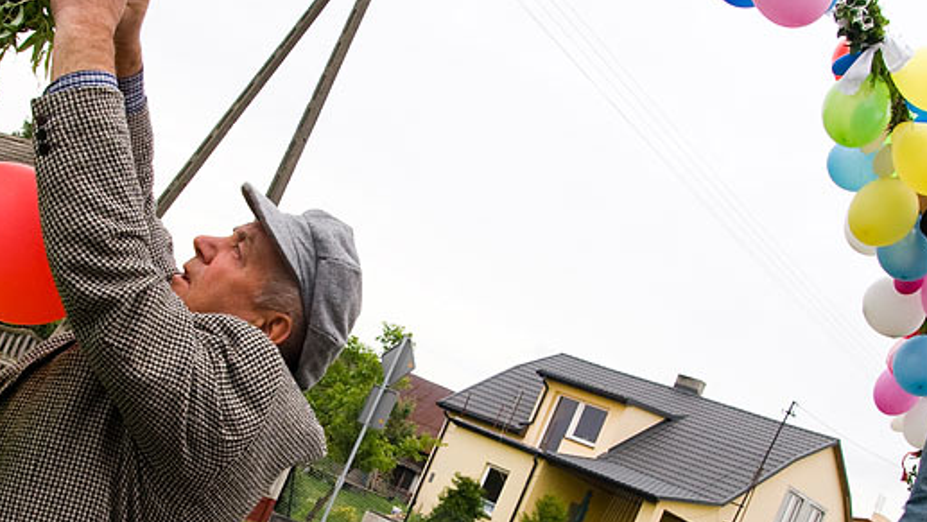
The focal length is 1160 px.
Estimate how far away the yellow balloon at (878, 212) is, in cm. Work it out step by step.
Opposite edges: (847, 212), (918, 212)
Real size: about 26.9 cm
Size in pixels = 918 - 847 = 71 px
Depth = focal length * real size / size in pixels = 1160 * 26.9 / 71 = 439.5 cm
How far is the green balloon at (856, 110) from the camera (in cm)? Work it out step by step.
Opposite edges: (822, 114), (890, 114)
Real size: about 25.5 cm
Size in pixels = 890 - 822 = 68 px
Depth = focal length * real size / size in pixels = 1160 * 25.5 / 68 = 435.0 cm
